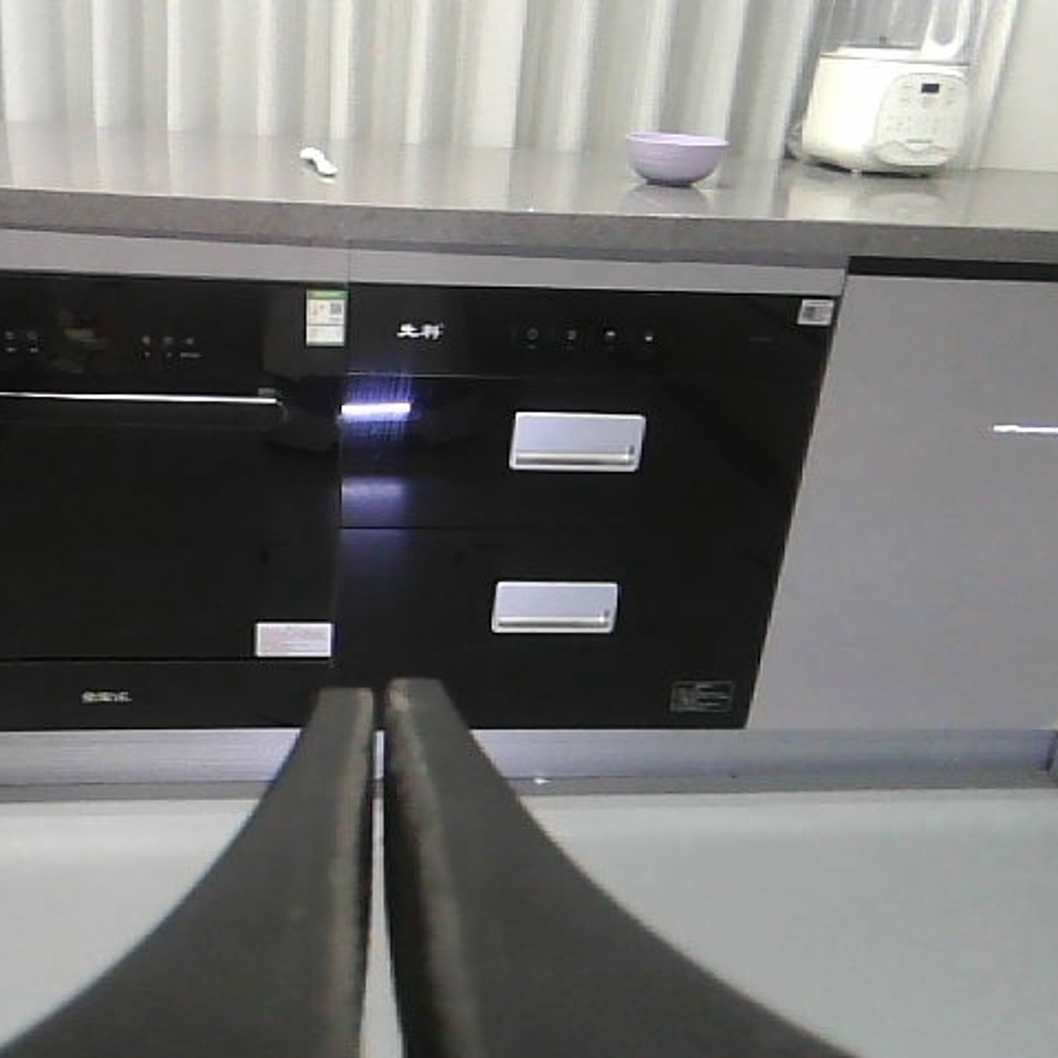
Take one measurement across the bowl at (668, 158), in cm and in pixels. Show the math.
Physical span ≈ 11.2 cm
Endpoints: (629, 158), (719, 158)
Span in pixels = 719 − 629 = 90 px
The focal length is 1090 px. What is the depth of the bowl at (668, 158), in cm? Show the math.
Depth = focal length × physical span ÷ span in pixels = 1090 × 11.2 ÷ 90 = 135.6 cm
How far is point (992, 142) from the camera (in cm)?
183.3
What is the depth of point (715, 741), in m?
1.549
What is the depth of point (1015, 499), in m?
1.414
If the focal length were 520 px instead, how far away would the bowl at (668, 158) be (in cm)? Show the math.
Depth = focal length × physical span ÷ span in pixels = 520 × 11.2 ÷ 90 = 64.7 cm
